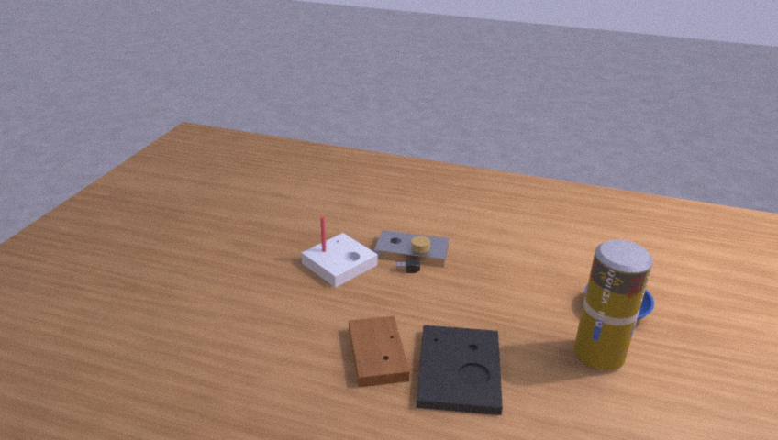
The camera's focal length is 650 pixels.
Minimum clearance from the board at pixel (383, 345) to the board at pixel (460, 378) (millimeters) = 9
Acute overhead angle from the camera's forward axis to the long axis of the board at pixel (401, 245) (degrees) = 79
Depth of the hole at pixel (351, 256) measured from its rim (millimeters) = 10
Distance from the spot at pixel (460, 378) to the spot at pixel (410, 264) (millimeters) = 191
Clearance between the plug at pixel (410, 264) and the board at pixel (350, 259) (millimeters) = 25
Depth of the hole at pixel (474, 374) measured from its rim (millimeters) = 4
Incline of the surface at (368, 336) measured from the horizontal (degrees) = 0
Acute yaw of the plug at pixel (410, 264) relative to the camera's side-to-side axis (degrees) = 1
